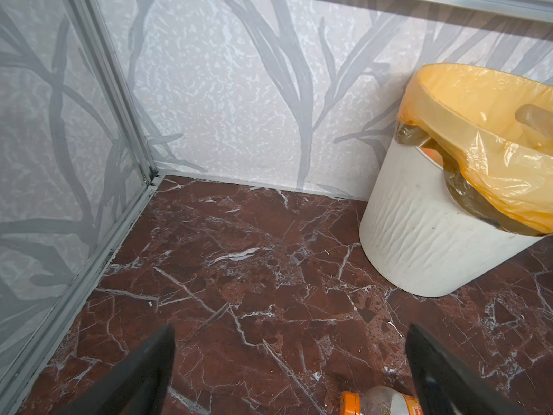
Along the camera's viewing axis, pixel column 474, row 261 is 12.3 inches out.
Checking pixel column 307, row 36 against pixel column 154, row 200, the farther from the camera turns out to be pixel column 154, row 200.
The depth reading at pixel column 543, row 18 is 11.8 inches.
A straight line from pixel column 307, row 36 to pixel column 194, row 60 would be 8.2 inches long.
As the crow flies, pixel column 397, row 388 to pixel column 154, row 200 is 21.9 inches.
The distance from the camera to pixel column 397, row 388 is 13.0 inches.
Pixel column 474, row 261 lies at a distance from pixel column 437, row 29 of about 13.5 inches.
